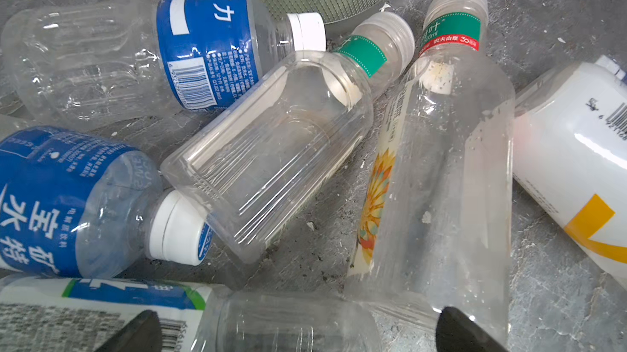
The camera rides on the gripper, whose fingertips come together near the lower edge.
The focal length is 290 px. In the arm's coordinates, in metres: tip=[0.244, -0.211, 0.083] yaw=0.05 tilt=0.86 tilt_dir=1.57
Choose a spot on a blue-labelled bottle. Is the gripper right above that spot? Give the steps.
Blue-labelled bottle: pixel (37, 198)
Going straight down, the gripper lands at: (295, 326)
Error right in the picture ≈ -0.101 m
Error up in the picture ≈ 0.043 m
Picture right, in the arm's axes = (cos(yaw), sin(yaw)) = (cos(0.05), sin(0.05)) = (0.999, 0.050)
Picture up, in the arm's axes = (-sin(yaw), cos(yaw)) = (-0.050, 0.999)
Move = error right × picture right + error up × picture up = -0.101 × (0.999, 0.050) + 0.043 × (-0.050, 0.999) = (-0.103, 0.038) m
New position = tip + move = (0.244, -0.211) + (-0.103, 0.038) = (0.141, -0.173) m
Length of the move = √((-0.103)² + 0.038²) = 0.110 m
Lined up (within 0.02 m)? 0.110 ≥ 0.02, so no
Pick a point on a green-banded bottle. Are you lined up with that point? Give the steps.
Green-banded bottle: pixel (451, 35)
Going straight down, the gripper lands at: (295, 326)
Error right in the picture ≈ 0.097 m
Error up in the picture ≈ 0.148 m
Picture right, in the arm's axes = (cos(yaw), sin(yaw)) = (cos(0.05), sin(0.05)) = (0.999, 0.050)
Picture up, in the arm's axes = (-sin(yaw), cos(yaw)) = (-0.050, 0.999)
Move = error right × picture right + error up × picture up = 0.097 × (0.999, 0.050) + 0.148 × (-0.050, 0.999) = (0.090, 0.153) m
New position = tip + move = (0.244, -0.211) + (0.090, 0.153) = (0.334, -0.058) m
Length of the move = √(0.090² + 0.153²) = 0.178 m
Lined up (within 0.02 m)? 0.178 ≥ 0.02, so no
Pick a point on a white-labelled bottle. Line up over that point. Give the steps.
White-labelled bottle: pixel (608, 164)
Going straight down, the gripper lands at: (295, 326)
Error right in the picture ≈ 0.153 m
Error up in the picture ≈ 0.064 m
Picture right, in the arm's axes = (cos(yaw), sin(yaw)) = (cos(0.05), sin(0.05)) = (0.999, 0.050)
Picture up, in the arm's axes = (-sin(yaw), cos(yaw)) = (-0.050, 0.999)
Move = error right × picture right + error up × picture up = 0.153 × (0.999, 0.050) + 0.064 × (-0.050, 0.999) = (0.150, 0.072) m
New position = tip + move = (0.244, -0.211) + (0.150, 0.072) = (0.394, -0.139) m
Length of the move = √(0.150² + 0.072²) = 0.166 m
Already lined up (within 0.02 m)? 0.166 ≥ 0.02, so no
